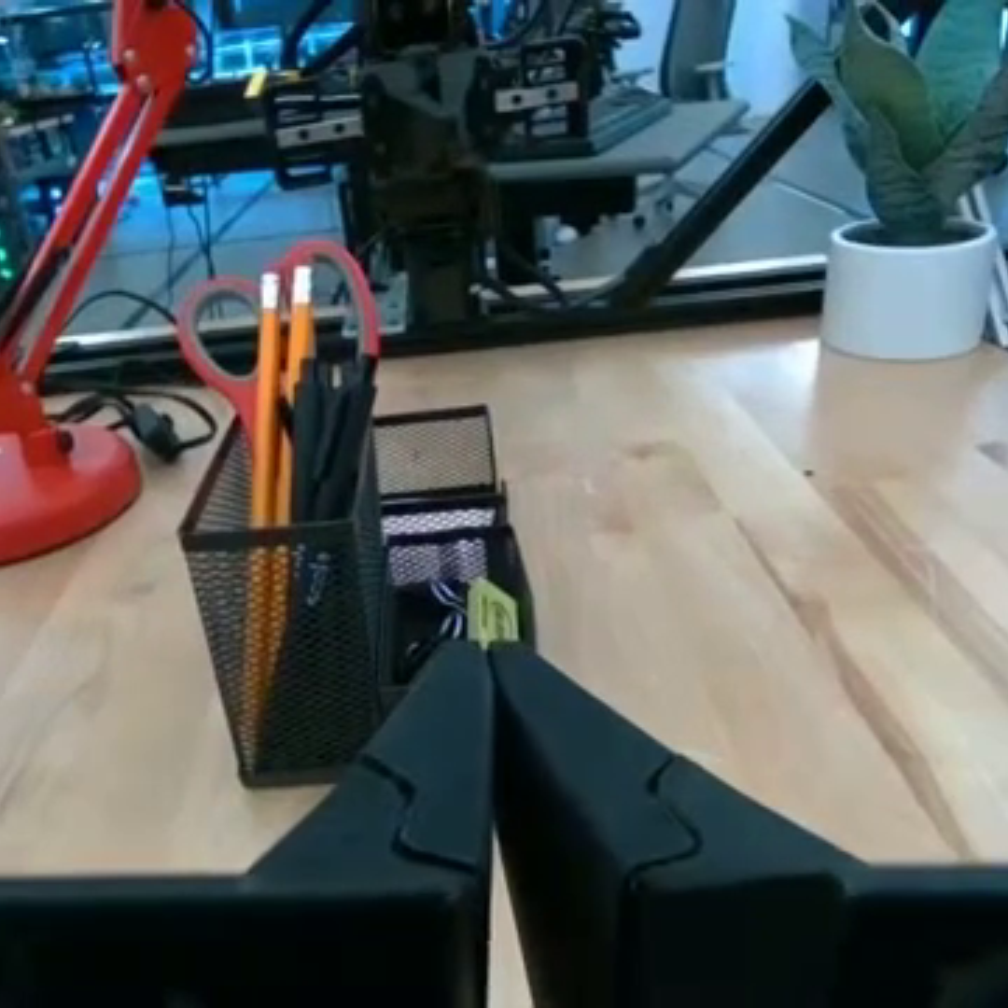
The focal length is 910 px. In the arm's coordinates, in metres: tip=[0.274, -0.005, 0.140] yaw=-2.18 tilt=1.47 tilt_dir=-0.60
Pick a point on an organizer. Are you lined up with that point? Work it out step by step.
Organizer: at (303, 583)
Spot straight below the gripper: below the picture
Gap right in the picture: about -0.045 m
Gap up in the picture: about 0.145 m
Picture right, in the arm's axes = (cos(yaw), sin(yaw)) = (cos(-2.18), sin(-2.18)) = (-0.572, -0.820)
Picture up, in the arm's axes = (-sin(yaw), cos(yaw)) = (0.820, -0.572)
Move = gap right * picture right + gap up * picture up = -0.045 * (-0.572, -0.820) + 0.145 * (0.820, -0.572) = (0.145, -0.046) m
Goal = tip + move = (0.274, -0.005) + (0.145, -0.046) = (0.419, -0.051) m
Distance to move = sqrt(0.145^2 + (-0.046)^2) = 0.152 m
Lined up (within 0.02 m)? 0.152 >= 0.02, so no
